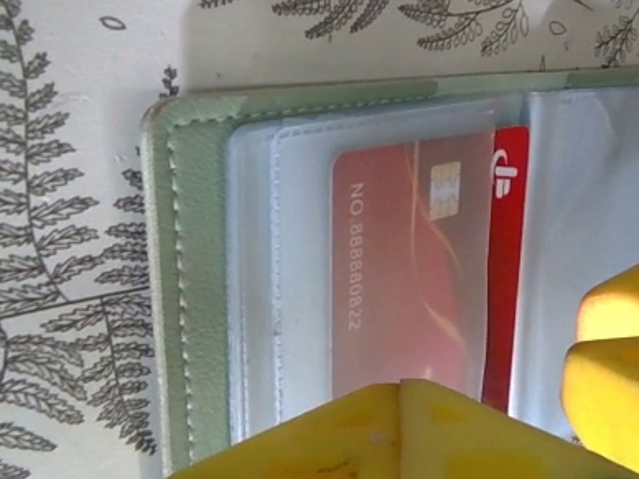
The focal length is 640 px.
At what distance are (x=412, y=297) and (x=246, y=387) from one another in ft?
0.122

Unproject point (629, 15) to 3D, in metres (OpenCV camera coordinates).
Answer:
(0.083, -0.059, 0.158)

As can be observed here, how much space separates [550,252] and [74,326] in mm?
109

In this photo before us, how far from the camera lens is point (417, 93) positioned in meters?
0.121

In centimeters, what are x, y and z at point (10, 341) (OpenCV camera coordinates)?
(-4.2, 1.4, 9.4)

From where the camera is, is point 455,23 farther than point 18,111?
Yes

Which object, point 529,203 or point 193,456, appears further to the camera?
point 529,203

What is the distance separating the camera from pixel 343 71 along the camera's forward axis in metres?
0.112

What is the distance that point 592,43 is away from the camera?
152mm

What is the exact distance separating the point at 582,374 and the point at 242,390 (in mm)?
60

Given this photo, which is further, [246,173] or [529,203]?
[529,203]

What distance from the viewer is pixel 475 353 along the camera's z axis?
0.145m

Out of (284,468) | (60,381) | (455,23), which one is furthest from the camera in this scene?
(455,23)

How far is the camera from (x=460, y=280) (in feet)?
0.446

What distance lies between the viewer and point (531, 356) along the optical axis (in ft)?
0.522

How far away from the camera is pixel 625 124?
16.0 centimetres

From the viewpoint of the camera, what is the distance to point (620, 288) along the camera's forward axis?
133 millimetres

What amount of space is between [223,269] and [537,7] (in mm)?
92

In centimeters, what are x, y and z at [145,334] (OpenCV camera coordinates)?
(-2.7, 1.5, 10.5)

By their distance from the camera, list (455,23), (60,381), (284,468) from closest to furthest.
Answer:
(284,468)
(60,381)
(455,23)

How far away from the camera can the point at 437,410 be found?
8.2 centimetres

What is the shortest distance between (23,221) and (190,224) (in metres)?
0.022

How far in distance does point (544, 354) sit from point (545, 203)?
41 millimetres
